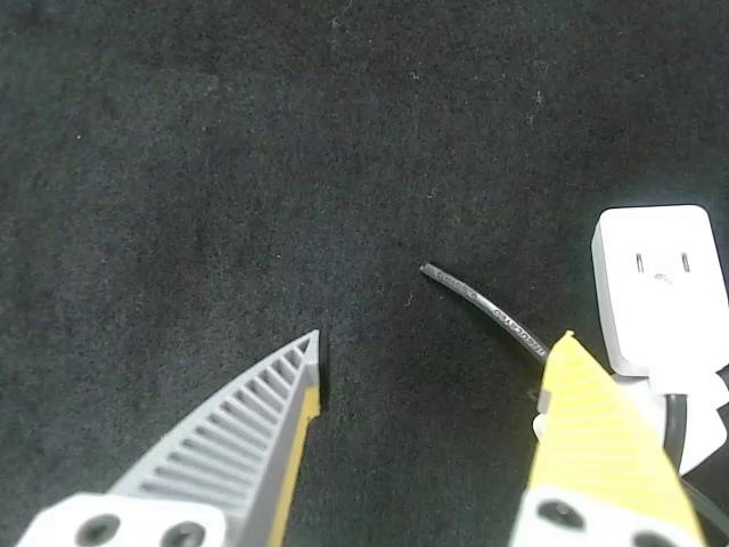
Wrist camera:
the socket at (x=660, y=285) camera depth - 14.6 centimeters
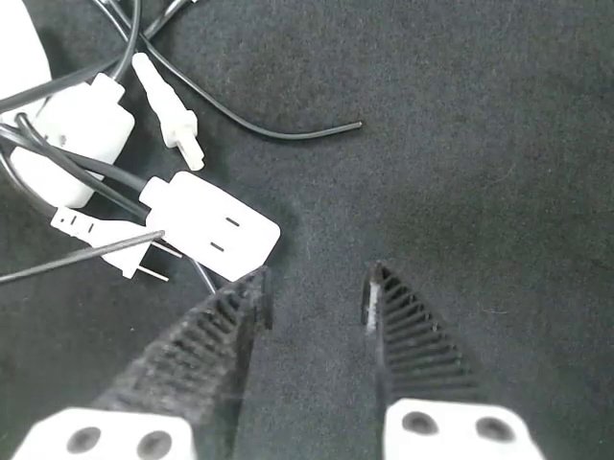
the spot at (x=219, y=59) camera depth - 19.2 centimeters
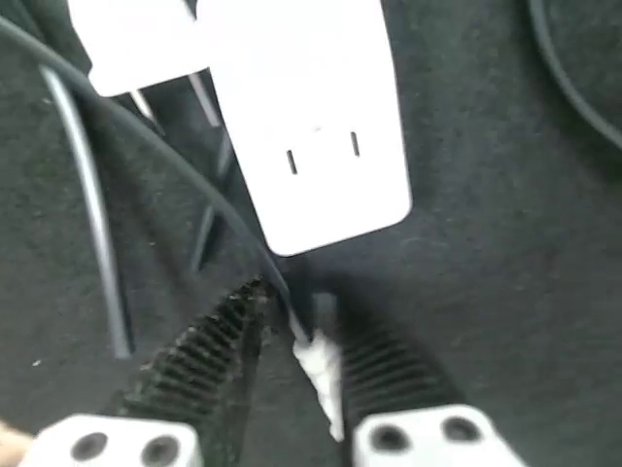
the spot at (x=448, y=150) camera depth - 10.3 centimeters
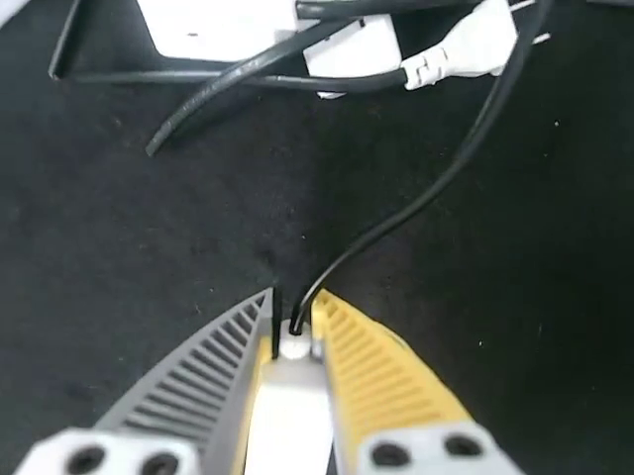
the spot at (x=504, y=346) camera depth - 17.9 centimeters
